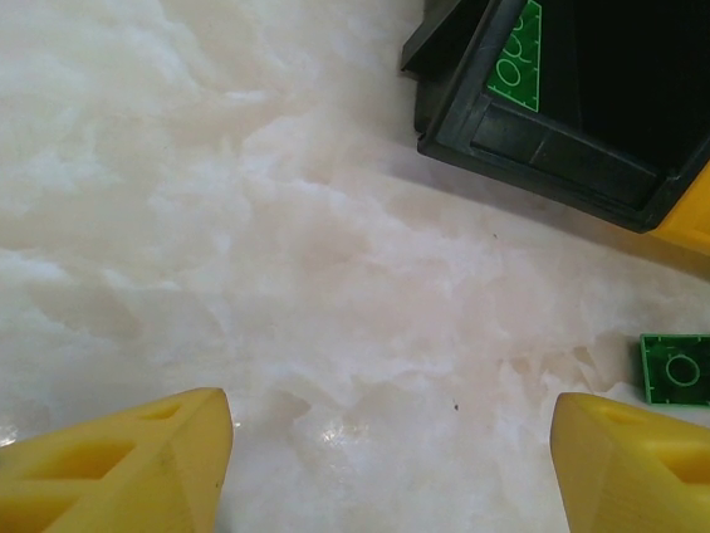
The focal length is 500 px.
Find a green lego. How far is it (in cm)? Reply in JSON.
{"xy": [685, 372], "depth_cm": 21.8}
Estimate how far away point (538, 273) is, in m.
0.220
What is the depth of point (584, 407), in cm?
8.2
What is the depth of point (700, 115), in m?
0.203
